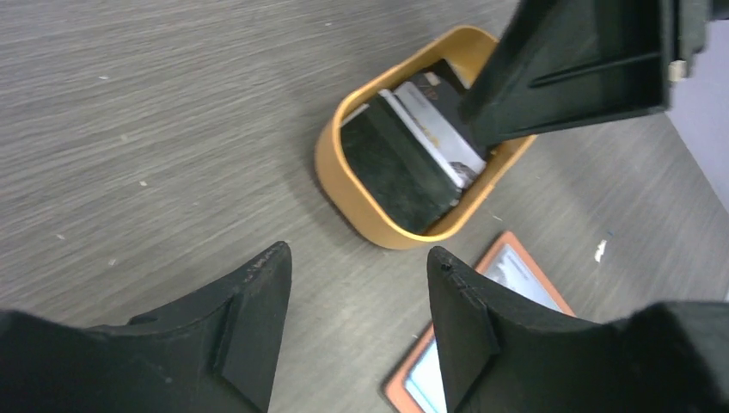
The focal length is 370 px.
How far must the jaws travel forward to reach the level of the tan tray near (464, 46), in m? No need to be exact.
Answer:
0.21 meters
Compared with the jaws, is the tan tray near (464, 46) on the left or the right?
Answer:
right
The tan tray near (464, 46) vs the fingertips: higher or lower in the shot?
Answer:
higher
